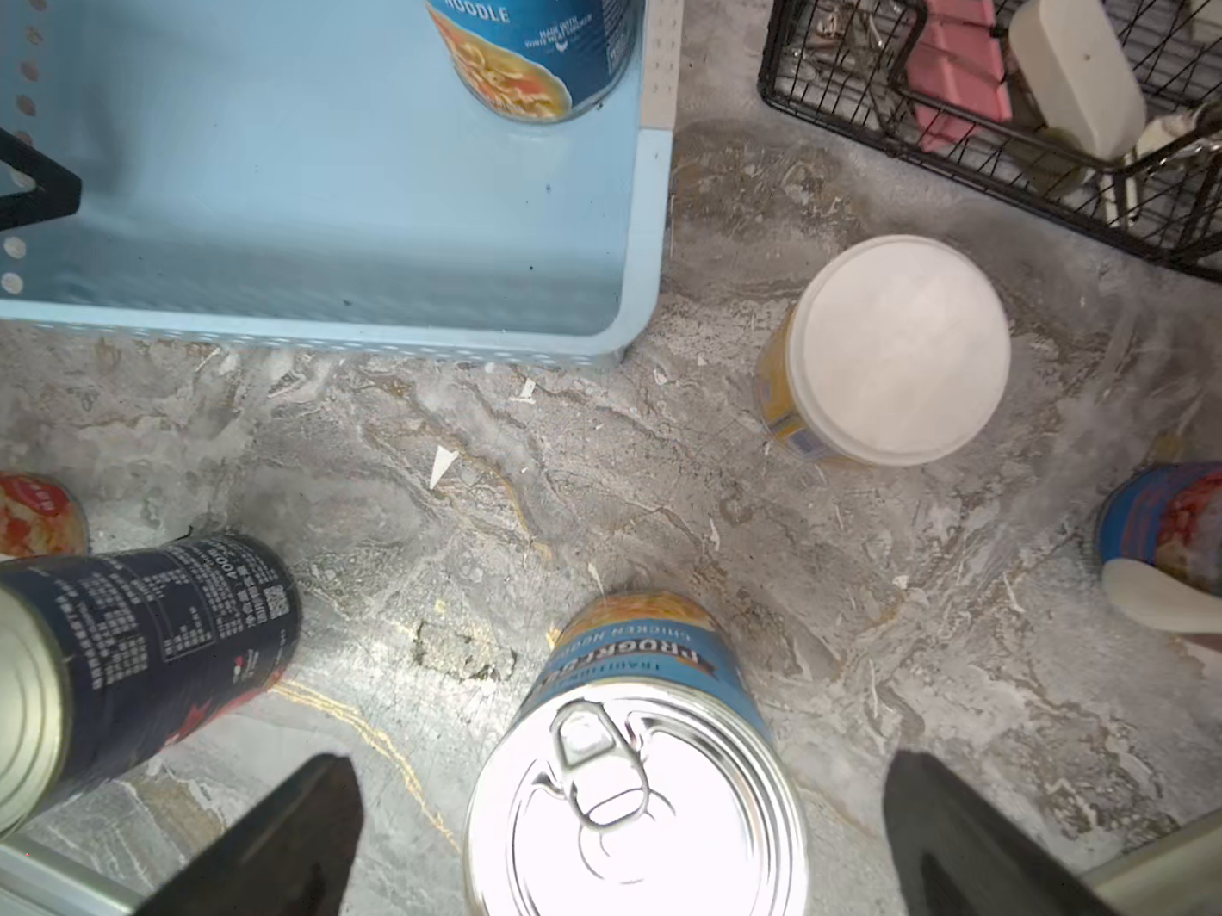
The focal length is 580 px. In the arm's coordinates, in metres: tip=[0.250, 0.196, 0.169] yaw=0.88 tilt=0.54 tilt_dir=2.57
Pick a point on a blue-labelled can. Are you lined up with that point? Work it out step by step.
Blue-labelled can: at (634, 803)
Going straight down, the gripper lands at: (650, 691)
Error right in the image ≈ -0.004 m
Error up in the image ≈ -0.025 m
Image right, in the arm's axes = (cos(yaw), sin(yaw)) = (cos(0.88), sin(0.88)) = (0.637, 0.771)
Image up, in the arm's axes = (-sin(yaw), cos(yaw)) = (-0.771, 0.637)
Move = error right * image right + error up * image up = -0.004 * (0.637, 0.771) + (-0.025) * (-0.771, 0.637) = (0.017, -0.019) m
New position = tip + move = (0.250, 0.196) + (0.017, -0.019) = (0.267, 0.177) m
Length of the move = sqrt(0.017^2 + (-0.019)^2) = 0.025 m
Lined up (within 0.02 m)? 0.025 >= 0.02, so no
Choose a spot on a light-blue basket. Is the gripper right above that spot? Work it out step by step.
Light-blue basket: at (318, 201)
Going straight down, the gripper lands at: (650, 691)
Error right in the image ≈ -0.159 m
Error up in the image ≈ 0.172 m
Image right, in the arm's axes = (cos(yaw), sin(yaw)) = (cos(0.88), sin(0.88)) = (0.637, 0.771)
Image up, in the arm's axes = (-sin(yaw), cos(yaw)) = (-0.771, 0.637)
Move = error right * image right + error up * image up = -0.159 * (0.637, 0.771) + 0.172 * (-0.771, 0.637) = (-0.234, -0.013) m
New position = tip + move = (0.250, 0.196) + (-0.234, -0.013) = (0.016, 0.183) m
Length of the move = sqrt((-0.234)^2 + (-0.013)^2) = 0.234 m
Lined up (within 0.02 m)? 0.234 >= 0.02, so no
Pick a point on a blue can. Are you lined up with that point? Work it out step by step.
Blue can: at (530, 7)
Going straight down, the gripper lands at: (650, 691)
Error right in the image ≈ -0.042 m
Error up in the image ≈ 0.198 m
Image right, in the arm's axes = (cos(yaw), sin(yaw)) = (cos(0.88), sin(0.88)) = (0.637, 0.771)
Image up, in the arm's axes = (-sin(yaw), cos(yaw)) = (-0.771, 0.637)
Move = error right * image right + error up * image up = -0.042 * (0.637, 0.771) + 0.198 * (-0.771, 0.637) = (-0.179, 0.094) m
New position = tip + move = (0.250, 0.196) + (-0.179, 0.094) = (0.071, 0.290) m
Length of the move = sqrt((-0.179)^2 + 0.094^2) = 0.202 m
Lined up (within 0.02 m)? 0.202 >= 0.02, so no
